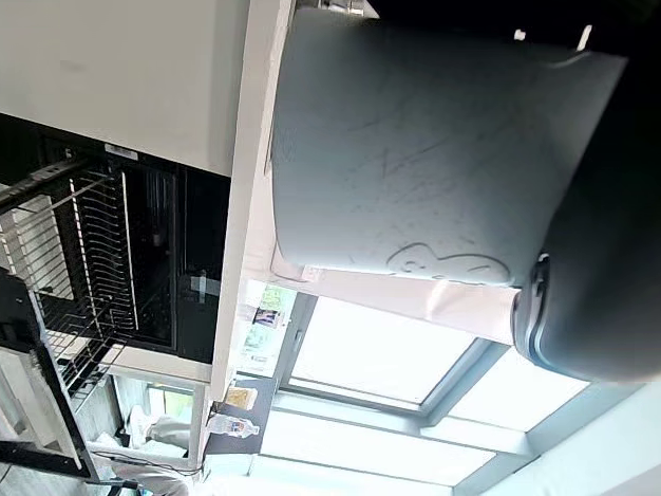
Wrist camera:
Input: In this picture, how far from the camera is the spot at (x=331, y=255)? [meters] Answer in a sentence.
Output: Its depth is about 0.075 m.
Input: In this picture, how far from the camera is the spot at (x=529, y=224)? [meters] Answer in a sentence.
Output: Its depth is about 0.060 m.
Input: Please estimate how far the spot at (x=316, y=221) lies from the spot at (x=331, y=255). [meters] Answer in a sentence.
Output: My estimate is 0.010 m.
